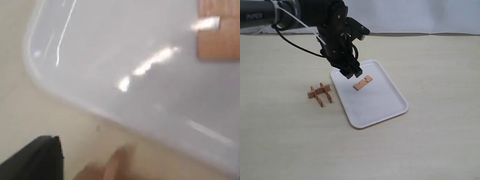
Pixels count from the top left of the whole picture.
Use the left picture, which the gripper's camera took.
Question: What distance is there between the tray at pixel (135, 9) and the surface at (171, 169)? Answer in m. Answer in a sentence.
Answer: The 3D distance between the tray at pixel (135, 9) and the surface at (171, 169) comes to 0.101 metres.

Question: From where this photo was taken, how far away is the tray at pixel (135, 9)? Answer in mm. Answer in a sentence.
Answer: The distance from the camera to the tray at pixel (135, 9) is 210 millimetres.

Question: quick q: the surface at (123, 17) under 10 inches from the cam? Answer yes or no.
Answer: yes

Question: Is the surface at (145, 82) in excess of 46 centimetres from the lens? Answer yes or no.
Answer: no

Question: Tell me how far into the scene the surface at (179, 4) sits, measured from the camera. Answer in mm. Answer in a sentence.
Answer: Seen from the camera, the surface at (179, 4) lies at a depth of 203 millimetres.

